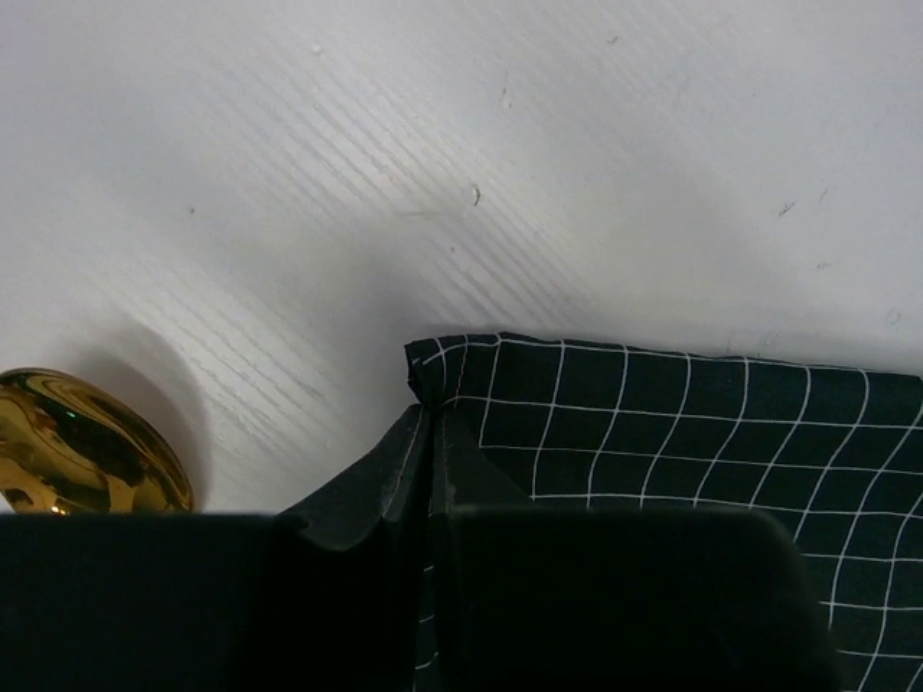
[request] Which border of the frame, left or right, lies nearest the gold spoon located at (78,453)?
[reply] left
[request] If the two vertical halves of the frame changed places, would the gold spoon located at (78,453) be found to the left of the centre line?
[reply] no
